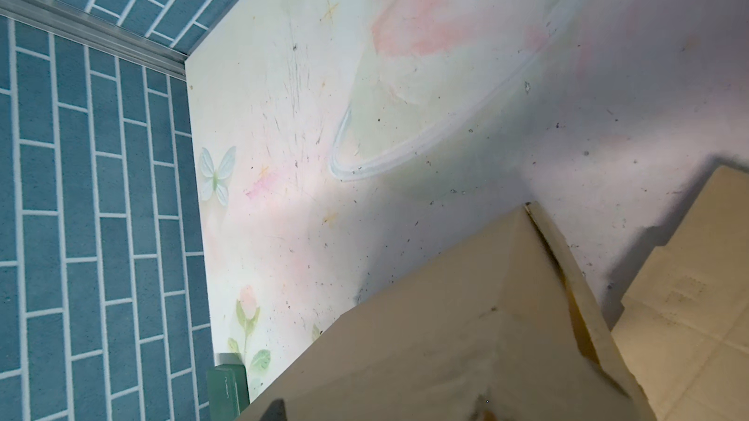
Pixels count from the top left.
The green block at 228,385 is fixed. To meet it, should the cardboard at 702,332 go farther from the camera or closer to the camera? Reply with one of those two words.
=> farther
The gripper should line up with the cardboard at 702,332; which way should it move sideways?
=> right
Considering only the image, should the green block at 228,385 be slid left or right to align with the gripper?
=> right
